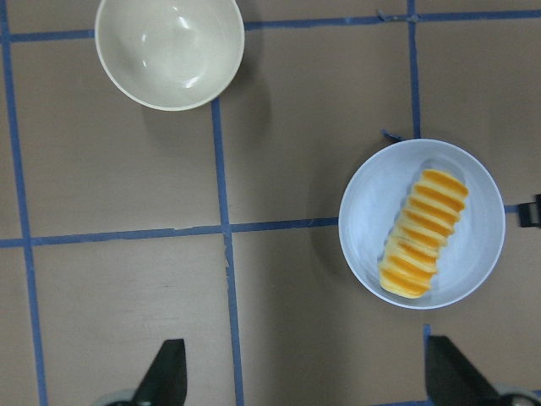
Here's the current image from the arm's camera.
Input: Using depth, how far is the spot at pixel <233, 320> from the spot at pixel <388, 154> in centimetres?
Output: 27.4 cm
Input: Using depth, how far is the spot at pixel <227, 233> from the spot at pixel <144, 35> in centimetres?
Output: 24.0 cm
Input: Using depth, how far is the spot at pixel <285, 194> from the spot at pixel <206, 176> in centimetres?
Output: 9.5 cm
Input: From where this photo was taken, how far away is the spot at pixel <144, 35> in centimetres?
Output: 43.4 cm
